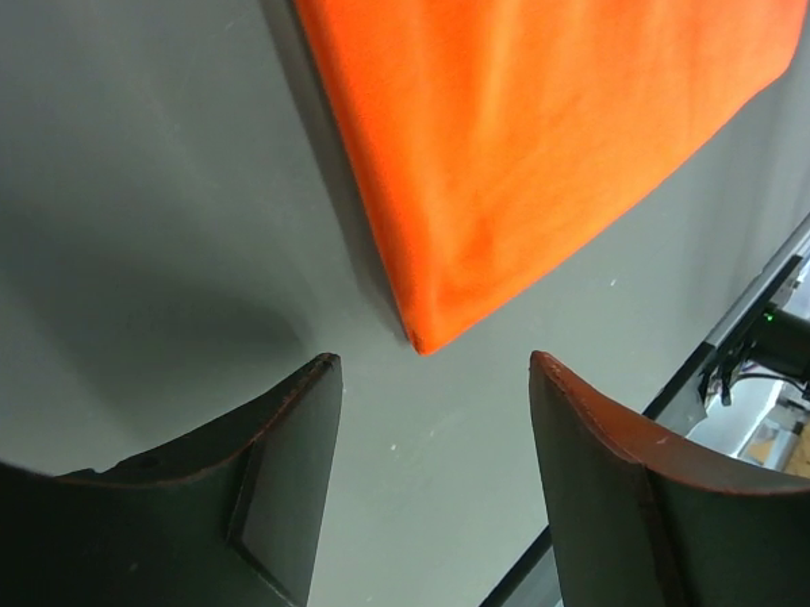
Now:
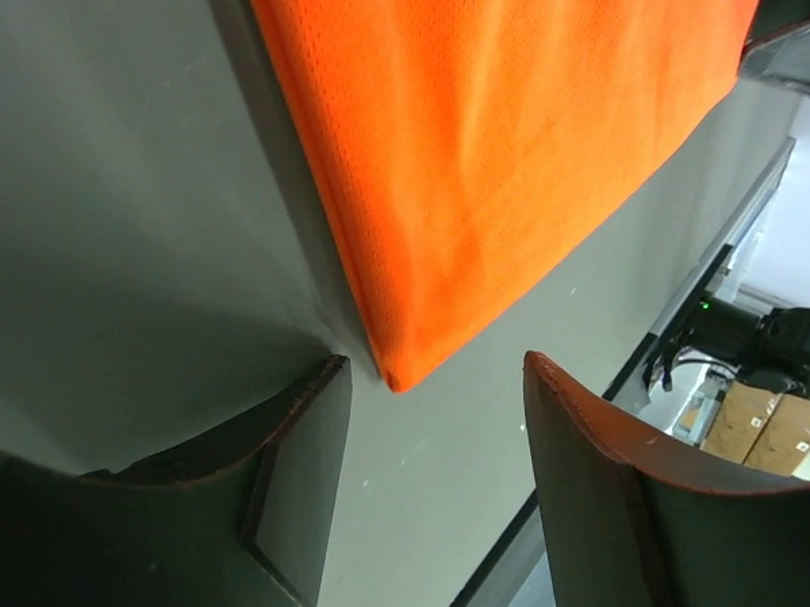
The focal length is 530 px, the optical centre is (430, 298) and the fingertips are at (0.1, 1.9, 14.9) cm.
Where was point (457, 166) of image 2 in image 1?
[480, 134]
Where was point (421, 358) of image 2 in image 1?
[446, 322]
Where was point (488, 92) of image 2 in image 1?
[511, 63]
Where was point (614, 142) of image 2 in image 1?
[642, 122]
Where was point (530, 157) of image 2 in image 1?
[555, 129]
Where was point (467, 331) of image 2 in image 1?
[493, 299]
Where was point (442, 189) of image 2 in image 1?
[465, 156]
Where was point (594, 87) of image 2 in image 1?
[620, 62]
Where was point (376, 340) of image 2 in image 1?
[400, 298]
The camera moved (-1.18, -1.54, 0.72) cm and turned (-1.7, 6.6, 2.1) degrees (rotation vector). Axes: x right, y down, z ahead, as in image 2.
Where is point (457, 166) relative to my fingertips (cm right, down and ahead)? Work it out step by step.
Same point in image 1: (480, 134)
Lens distortion: small
Without the rotation = (480, 134) rotated by (1.7, -6.6, -2.1) degrees = (413, 117)
Parallax in y = 117 - 166 = -49 px
Pixels from centre = 117 - 298 = -181 px
Depth = (focal length × move down - pixels from centre × move ahead) / parallax = (530 × (-1.54) - (-181) × 0.72) / (-49) = (-816.2 - (-130.32)) / (-49) = -685.88 / (-49) = 14.0 cm
Right of the camera = (x - centre x) × depth / focal length = (457 - 430) × 14.0 / 530 = 0.7 cm
Down from the camera = (y - centre y) × depth / focal length = (166 - 298) × 14.0 / 530 = -3.5 cm
From the fingertips = (right, down, depth) - fingertips = (0.7, -3.5, 14.0) - (0.1, 1.9, 14.9) = (0.6, -5.4, -0.9) cm
Is that point where the fingertips would close? no
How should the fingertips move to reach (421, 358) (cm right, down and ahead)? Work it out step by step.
Same point in image 1: (446, 322)
Lens distortion: small
Without the rotation = (446, 322) rotated by (1.7, -6.6, -2.1) degrees = (385, 307)
Parallax in y = 307 - 358 = -51 px
Pixels from centre = 307 - 298 = 9 px
Depth = (focal length × move down - pixels from centre × move ahead) / parallax = (530 × (-1.54) - 9 × 0.72) / (-51) = (-816.2 - 6.48) / (-51) = -822.68 / (-51) = 16.1 cm
Right of the camera = (x - centre x) × depth / focal length = (421 - 430) × 16.1 / 530 = -0.3 cm
Down from the camera = (y - centre y) × depth / focal length = (358 - 298) × 16.1 / 530 = 1.8 cm
From the fingertips = (right, down, depth) - fingertips = (-0.3, 1.8, 16.1) - (0.1, 1.9, 14.9) = (-0.4, -0.1, 1.2) cm
Is that point where the fingertips would close? maybe
